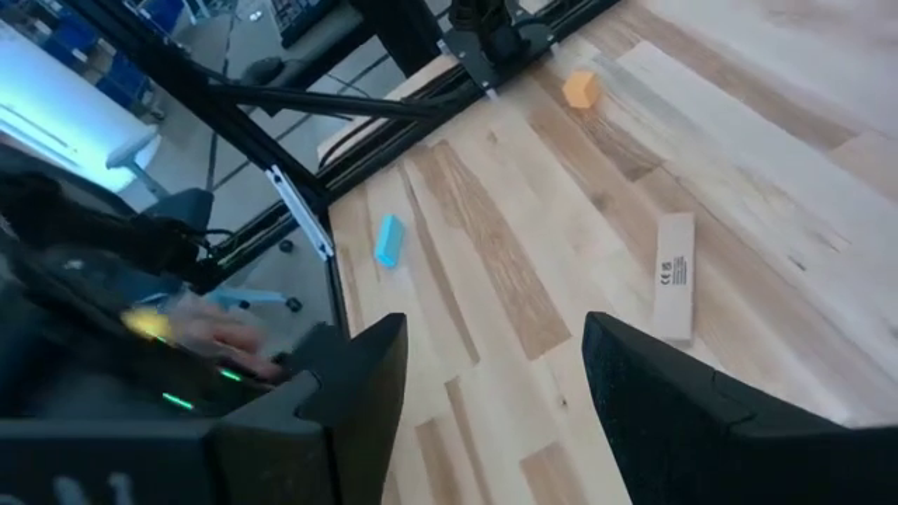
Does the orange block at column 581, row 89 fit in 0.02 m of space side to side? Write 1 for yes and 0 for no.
0
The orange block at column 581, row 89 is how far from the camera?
543 mm
